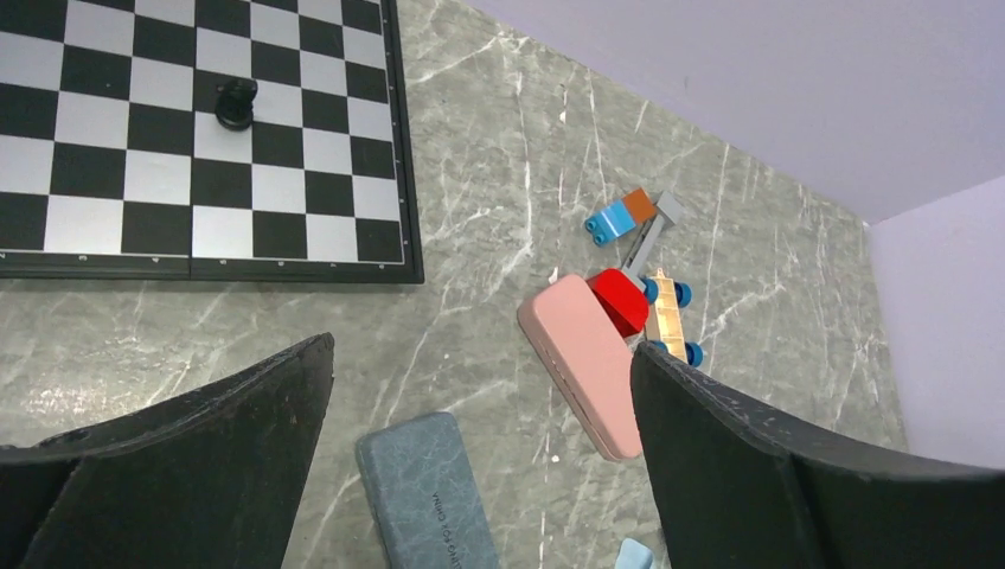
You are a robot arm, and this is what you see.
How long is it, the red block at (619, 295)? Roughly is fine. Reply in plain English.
Somewhere around 7 cm.

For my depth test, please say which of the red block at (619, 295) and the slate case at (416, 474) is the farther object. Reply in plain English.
the red block

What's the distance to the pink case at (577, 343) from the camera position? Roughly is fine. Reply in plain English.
44 cm or so.

